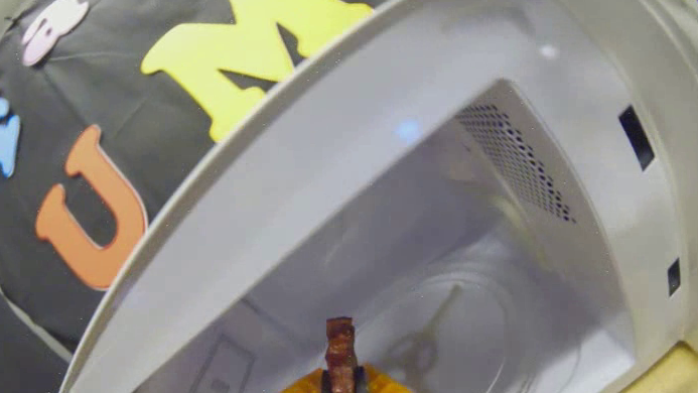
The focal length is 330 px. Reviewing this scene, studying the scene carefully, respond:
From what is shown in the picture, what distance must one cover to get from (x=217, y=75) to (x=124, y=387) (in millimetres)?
537

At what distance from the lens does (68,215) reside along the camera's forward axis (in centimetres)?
51.8

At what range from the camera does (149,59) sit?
19.14 inches

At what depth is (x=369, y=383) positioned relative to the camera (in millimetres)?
104

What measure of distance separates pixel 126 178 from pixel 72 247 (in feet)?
0.855

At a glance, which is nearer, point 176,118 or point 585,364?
point 585,364

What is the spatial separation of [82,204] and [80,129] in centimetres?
18.0

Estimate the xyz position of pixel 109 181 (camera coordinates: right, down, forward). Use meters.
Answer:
(-0.459, -0.051, 0.508)

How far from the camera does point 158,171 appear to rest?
0.511 meters

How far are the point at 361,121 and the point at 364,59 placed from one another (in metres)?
0.019

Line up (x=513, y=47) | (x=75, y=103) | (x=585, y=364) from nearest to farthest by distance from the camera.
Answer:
(x=513, y=47) → (x=585, y=364) → (x=75, y=103)

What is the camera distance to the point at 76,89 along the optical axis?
47.5 centimetres

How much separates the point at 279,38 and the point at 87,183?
48.9cm

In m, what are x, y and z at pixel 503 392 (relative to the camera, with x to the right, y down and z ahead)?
(0.102, 0.135, 0.155)

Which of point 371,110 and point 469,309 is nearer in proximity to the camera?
point 371,110

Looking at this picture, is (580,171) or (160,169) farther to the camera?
(160,169)

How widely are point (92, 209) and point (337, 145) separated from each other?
677mm

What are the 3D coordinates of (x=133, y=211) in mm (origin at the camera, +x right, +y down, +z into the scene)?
(-405, 17, 520)

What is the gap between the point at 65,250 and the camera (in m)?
0.530

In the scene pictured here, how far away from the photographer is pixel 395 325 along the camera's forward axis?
27.3cm

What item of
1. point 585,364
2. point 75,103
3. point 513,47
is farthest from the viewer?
point 75,103

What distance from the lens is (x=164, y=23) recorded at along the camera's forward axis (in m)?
0.477

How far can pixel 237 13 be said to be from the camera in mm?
472
